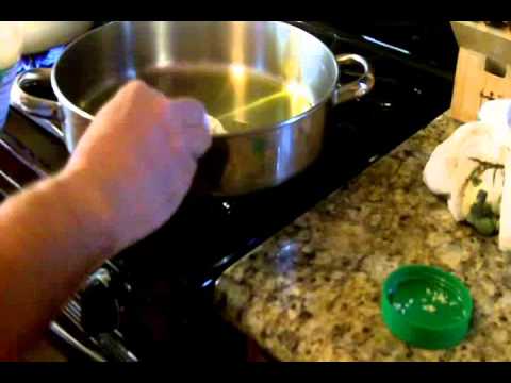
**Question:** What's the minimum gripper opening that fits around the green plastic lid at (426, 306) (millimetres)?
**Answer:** 67 millimetres

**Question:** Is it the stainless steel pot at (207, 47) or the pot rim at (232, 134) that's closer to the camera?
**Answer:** The pot rim

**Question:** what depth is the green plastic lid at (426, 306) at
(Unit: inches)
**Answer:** 40.1 inches

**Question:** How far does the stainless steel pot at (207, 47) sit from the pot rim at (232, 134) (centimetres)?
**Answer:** 29.4 centimetres

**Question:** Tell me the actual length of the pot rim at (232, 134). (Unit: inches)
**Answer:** 10.1 inches

